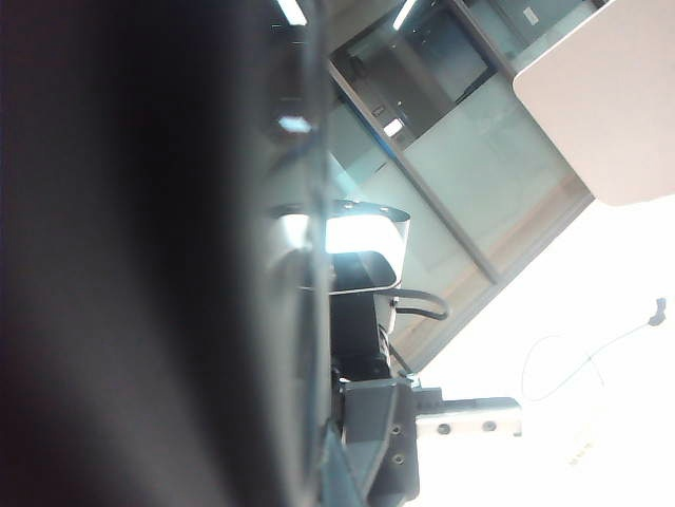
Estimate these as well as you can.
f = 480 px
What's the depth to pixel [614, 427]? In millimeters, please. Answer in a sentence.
The estimated depth of pixel [614, 427] from the camera is 497 mm.

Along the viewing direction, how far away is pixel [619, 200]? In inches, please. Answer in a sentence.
The camera sees pixel [619, 200] at a depth of 36.7 in.

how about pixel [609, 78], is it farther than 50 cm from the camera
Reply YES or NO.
YES.

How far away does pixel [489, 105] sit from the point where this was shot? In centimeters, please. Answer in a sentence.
Pixel [489, 105] has a depth from the camera of 343.4 cm.

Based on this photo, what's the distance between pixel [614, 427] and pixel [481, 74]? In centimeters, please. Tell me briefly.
Straight-line distance, pixel [614, 427] to pixel [481, 74]: 334.0 cm.

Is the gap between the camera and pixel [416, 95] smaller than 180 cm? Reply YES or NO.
NO.

